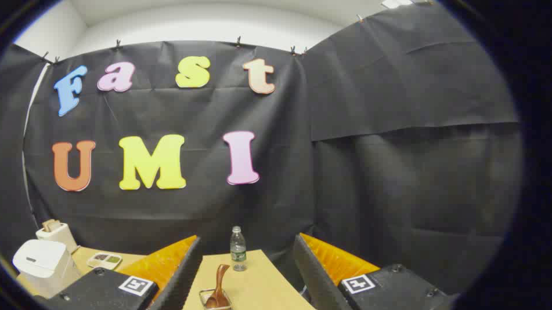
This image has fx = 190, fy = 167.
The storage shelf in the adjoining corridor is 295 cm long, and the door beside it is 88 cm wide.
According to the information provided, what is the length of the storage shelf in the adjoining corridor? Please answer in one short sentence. The storage shelf is 295 cm long.
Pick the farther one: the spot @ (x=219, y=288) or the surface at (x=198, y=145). The surface at (x=198, y=145).
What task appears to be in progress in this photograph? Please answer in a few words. Manipulating tabletop objects with a gripper
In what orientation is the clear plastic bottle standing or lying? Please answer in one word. Upright
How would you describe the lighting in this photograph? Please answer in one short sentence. The scene is brightly and fairly evenly lit.
